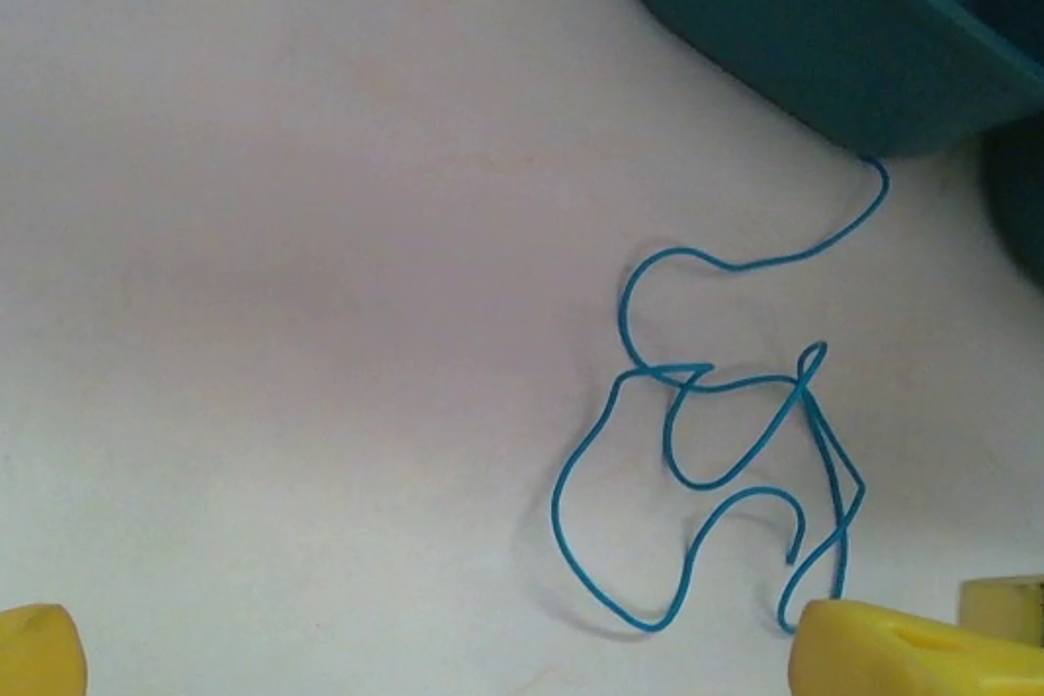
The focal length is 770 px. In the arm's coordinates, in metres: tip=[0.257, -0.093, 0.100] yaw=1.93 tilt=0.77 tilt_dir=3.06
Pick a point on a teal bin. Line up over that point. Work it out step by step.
Teal bin: pixel (775, 6)
Spot straight below the gripper: (292, 596)
Offset right in the image ≈ 0.120 m
Offset up in the image ≈ 0.152 m
Image right, in the arm's axes = (cos(yaw), sin(yaw)) = (cos(1.93), sin(1.93)) = (-0.352, 0.936)
Image up, in the arm's axes = (-sin(yaw), cos(yaw)) = (-0.936, -0.352)
Move = offset right × image right + offset up × image up = 0.120 × (-0.352, 0.936) + 0.152 × (-0.936, -0.352) = (-0.185, 0.059) m
New position = tip + move = (0.257, -0.093) + (-0.185, 0.059) = (0.072, -0.034) m
Distance to move = √((-0.185)² + 0.059²) = 0.194 m
Lined up already (within 0.02 m)? 0.194 ≥ 0.02, so no
